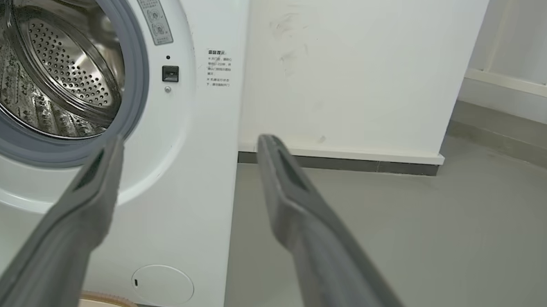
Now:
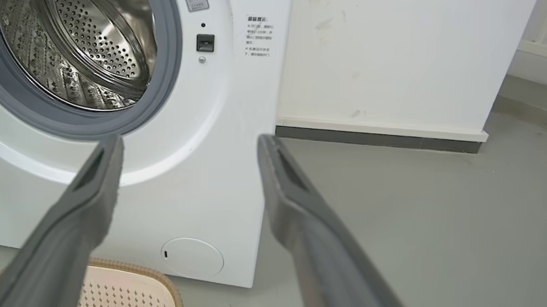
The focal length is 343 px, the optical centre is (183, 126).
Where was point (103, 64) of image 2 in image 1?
[76, 92]
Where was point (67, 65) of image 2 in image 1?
[40, 94]
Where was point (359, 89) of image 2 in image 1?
[323, 116]
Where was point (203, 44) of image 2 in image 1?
[168, 74]
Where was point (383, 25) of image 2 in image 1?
[342, 57]
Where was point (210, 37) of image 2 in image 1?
[174, 68]
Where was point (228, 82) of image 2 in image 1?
[192, 110]
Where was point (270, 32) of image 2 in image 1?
[229, 65]
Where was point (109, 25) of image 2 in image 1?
[82, 55]
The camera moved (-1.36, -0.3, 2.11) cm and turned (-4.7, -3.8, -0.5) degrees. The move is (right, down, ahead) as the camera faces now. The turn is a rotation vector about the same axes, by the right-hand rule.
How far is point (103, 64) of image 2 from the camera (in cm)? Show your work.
Same point in image 1: (76, 92)
Lens distortion: small
With the camera's turn undone = (76, 92) rotated by (4.7, 3.8, 0.5) degrees = (100, 63)
Shift in x = 100 - 103 = -3 px, too small to triangulate
Depth ~ 90.0 cm
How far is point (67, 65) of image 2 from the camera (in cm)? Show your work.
Same point in image 1: (40, 94)
Lens distortion: small
With the camera's turn undone = (40, 94) rotated by (4.7, 3.8, 0.5) degrees = (65, 65)
Shift in x = 65 - 67 = -2 px, too small to triangulate
Depth ~ 86.2 cm
